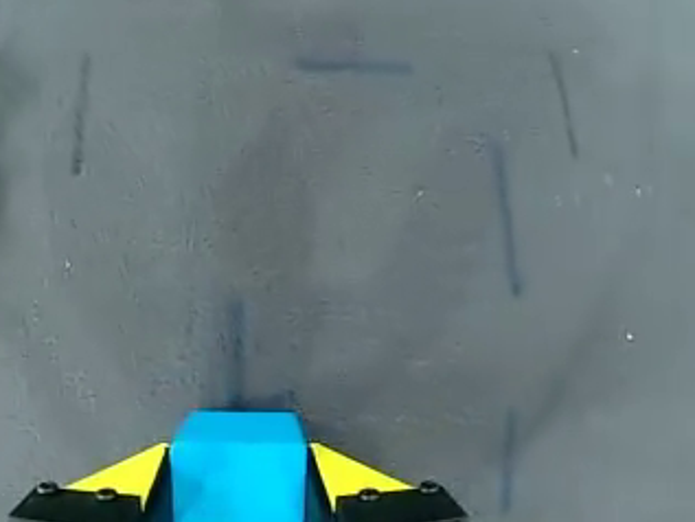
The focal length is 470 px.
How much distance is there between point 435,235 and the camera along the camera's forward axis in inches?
5.17

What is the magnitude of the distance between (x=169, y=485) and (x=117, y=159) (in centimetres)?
9.2

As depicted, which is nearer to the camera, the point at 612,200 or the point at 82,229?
the point at 82,229

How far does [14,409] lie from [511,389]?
151 millimetres

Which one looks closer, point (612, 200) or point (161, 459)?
point (161, 459)

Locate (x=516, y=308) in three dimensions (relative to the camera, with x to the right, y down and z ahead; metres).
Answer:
(0.051, 0.013, 0.132)

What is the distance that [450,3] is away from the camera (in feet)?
0.463

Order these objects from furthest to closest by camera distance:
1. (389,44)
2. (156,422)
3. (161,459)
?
1. (389,44)
2. (156,422)
3. (161,459)

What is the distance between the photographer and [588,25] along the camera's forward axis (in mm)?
149

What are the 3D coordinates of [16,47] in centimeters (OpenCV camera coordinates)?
(-11.2, -7.9, 12.0)

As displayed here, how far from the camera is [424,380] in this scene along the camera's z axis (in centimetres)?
12.7

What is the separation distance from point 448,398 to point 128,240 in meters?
0.102

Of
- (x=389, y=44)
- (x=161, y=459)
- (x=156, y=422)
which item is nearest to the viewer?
(x=161, y=459)

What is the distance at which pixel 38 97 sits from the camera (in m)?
0.120

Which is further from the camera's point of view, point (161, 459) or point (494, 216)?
point (494, 216)

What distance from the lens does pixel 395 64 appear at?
13.6 centimetres

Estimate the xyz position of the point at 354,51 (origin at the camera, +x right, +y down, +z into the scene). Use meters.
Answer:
(0.004, -0.065, 0.134)

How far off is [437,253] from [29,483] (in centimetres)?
14.3

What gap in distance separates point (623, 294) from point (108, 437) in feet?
0.554

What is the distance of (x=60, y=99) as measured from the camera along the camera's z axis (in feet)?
0.397

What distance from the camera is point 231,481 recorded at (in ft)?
0.277

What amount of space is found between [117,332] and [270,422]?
52 millimetres

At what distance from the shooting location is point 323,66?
0.435 feet
